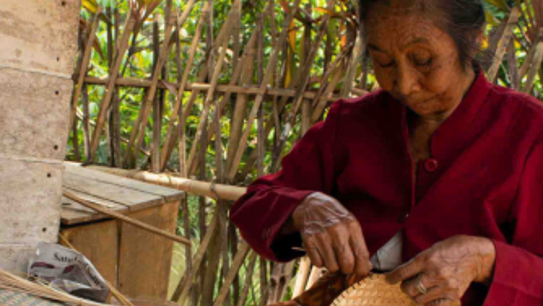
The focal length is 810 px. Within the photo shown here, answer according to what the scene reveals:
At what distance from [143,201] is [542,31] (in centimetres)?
147

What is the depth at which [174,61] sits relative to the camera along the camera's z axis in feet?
12.7

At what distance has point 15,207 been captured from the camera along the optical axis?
2.29 metres

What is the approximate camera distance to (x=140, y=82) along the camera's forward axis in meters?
3.79

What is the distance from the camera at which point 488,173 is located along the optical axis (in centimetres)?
157

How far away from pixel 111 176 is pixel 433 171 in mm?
2180

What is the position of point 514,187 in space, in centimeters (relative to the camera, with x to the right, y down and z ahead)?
(45, 7, 154)

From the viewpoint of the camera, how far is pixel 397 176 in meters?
1.67

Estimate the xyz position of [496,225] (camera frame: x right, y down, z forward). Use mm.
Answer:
(422, 138, 1552)

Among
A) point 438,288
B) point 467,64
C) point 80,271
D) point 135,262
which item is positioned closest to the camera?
point 438,288

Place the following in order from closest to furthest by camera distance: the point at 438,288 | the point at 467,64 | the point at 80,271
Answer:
the point at 438,288 < the point at 467,64 < the point at 80,271

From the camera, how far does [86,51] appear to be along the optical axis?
3.86m

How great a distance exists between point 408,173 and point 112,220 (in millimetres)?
1514

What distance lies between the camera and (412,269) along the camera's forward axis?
4.35 ft

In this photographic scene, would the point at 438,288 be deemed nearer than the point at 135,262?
Yes

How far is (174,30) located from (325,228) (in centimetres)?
246

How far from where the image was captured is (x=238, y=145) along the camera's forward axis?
3.47 metres

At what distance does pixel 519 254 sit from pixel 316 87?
6.92 feet

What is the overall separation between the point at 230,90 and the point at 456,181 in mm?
2071

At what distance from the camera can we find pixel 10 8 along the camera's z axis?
2226 mm

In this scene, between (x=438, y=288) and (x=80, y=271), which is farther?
(x=80, y=271)

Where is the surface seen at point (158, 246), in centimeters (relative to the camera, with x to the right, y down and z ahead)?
(-46, 38, 325)

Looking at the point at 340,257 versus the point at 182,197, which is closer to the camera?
the point at 340,257
